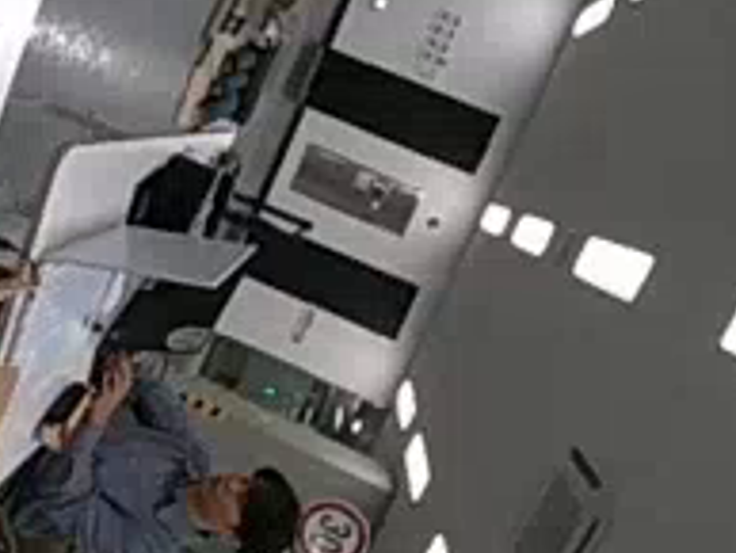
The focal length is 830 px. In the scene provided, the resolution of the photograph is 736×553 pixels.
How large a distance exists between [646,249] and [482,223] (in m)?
5.33

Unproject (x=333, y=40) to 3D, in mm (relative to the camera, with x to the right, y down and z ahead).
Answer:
(-472, -2939, 10458)

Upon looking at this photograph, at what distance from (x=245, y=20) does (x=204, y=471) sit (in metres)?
3.38

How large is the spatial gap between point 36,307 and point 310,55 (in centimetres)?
966.8

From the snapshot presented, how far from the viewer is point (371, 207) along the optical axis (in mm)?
10698

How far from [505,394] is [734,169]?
97.24 inches

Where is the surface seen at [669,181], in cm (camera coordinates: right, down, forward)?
(169.6, -54.8, 522.7)

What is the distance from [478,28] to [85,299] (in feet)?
31.61

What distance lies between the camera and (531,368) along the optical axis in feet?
19.85

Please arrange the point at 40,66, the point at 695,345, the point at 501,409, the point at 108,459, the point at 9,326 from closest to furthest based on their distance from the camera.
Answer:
the point at 9,326
the point at 108,459
the point at 40,66
the point at 695,345
the point at 501,409

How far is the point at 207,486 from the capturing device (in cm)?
195.9

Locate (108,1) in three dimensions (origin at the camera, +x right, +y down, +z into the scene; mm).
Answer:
(-951, -1013, 2934)

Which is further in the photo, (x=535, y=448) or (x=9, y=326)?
(x=535, y=448)

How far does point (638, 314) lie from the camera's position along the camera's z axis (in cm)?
473.9

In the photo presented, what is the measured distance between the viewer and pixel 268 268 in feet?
35.59

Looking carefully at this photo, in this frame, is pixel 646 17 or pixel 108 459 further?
pixel 646 17

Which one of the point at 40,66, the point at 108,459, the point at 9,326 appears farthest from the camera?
the point at 40,66

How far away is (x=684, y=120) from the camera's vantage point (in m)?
5.50

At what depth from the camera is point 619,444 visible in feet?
13.87

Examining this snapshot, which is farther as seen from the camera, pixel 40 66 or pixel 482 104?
pixel 482 104

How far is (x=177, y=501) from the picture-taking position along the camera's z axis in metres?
1.96

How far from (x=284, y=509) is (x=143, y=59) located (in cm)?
234.6

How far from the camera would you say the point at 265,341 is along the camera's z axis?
10946 mm
